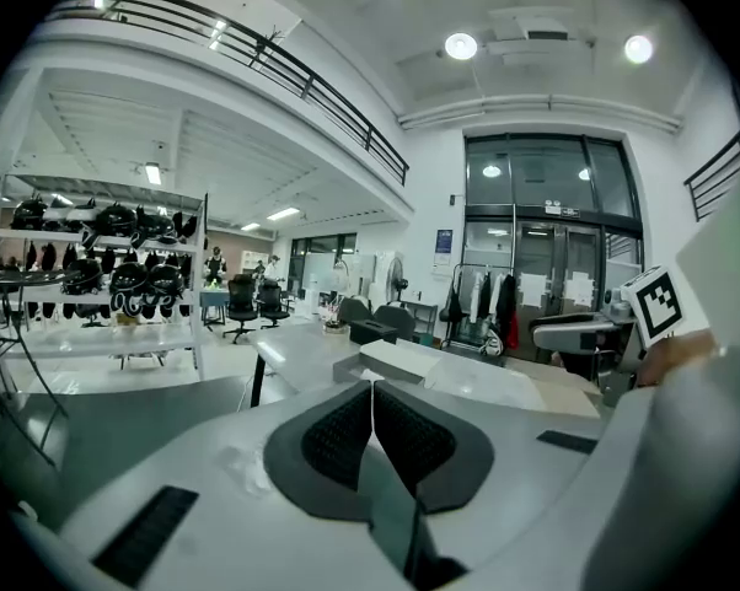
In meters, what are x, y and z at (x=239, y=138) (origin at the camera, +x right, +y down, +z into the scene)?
(-1.562, -1.881, 1.522)

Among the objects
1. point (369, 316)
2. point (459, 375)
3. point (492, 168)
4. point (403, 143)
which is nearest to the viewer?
point (459, 375)

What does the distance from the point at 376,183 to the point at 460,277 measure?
2.176 meters

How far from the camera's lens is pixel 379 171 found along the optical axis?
2390 millimetres

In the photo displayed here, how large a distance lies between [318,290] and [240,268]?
2.681 meters

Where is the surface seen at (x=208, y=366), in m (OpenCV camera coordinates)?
(-1.982, 0.892, 1.776)

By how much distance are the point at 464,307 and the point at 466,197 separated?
2195 millimetres

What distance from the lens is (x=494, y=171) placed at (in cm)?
286.3

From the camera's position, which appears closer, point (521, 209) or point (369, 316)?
point (369, 316)

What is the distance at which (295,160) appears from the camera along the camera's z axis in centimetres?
211.7

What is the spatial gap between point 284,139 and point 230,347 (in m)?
2.911

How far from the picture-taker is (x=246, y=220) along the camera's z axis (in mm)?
4247

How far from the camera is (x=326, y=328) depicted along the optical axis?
99.3 cm

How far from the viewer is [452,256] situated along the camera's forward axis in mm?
3094

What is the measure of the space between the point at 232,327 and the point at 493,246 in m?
5.309

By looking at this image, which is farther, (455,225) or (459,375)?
(455,225)

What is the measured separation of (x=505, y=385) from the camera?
1.774 feet

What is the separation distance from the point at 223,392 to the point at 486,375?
70.31 inches

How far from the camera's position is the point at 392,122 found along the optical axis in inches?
120.02

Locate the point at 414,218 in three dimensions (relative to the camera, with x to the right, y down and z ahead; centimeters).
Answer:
(89.8, -154.4, 348.8)

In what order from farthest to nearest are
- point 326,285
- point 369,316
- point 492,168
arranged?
point 326,285
point 492,168
point 369,316

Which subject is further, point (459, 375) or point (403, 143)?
point (403, 143)

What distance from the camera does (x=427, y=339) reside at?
2.826m
